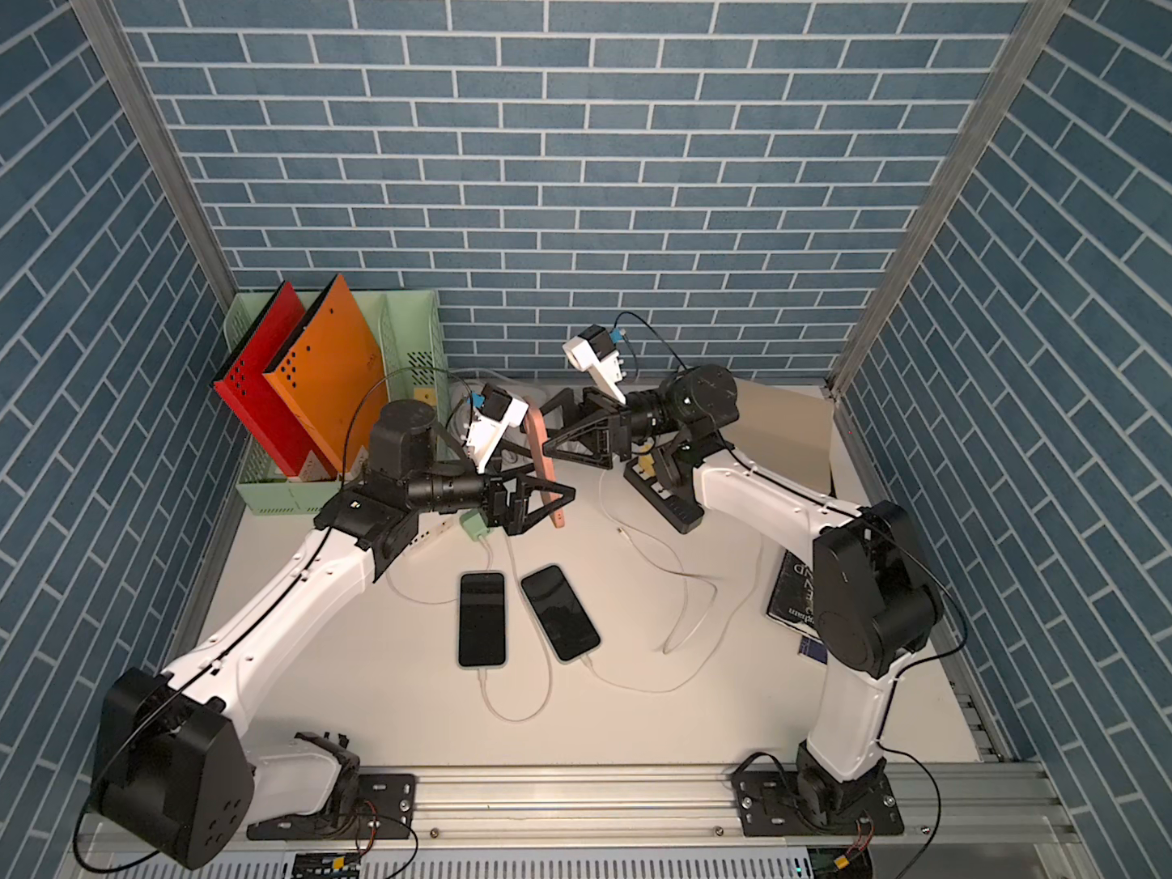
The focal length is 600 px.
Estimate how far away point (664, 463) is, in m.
0.701
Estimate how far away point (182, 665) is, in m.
0.433
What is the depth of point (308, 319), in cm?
87.9
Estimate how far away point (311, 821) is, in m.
0.681
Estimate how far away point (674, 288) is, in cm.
109.3
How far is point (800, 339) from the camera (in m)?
1.204
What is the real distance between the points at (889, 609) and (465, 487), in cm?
41.5
